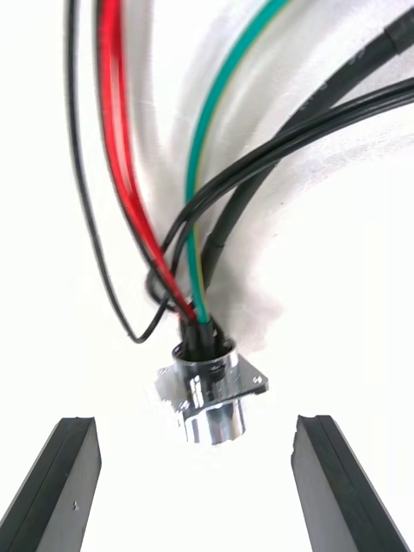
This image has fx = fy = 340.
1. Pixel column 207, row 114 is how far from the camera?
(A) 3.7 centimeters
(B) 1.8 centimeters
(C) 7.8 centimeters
C
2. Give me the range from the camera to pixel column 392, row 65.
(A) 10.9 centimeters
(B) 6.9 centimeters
B
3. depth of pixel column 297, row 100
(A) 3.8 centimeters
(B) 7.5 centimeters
B
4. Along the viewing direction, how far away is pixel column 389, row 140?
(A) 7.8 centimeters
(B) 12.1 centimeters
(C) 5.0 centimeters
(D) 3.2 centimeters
A
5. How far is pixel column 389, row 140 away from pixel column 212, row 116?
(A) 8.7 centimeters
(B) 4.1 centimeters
B
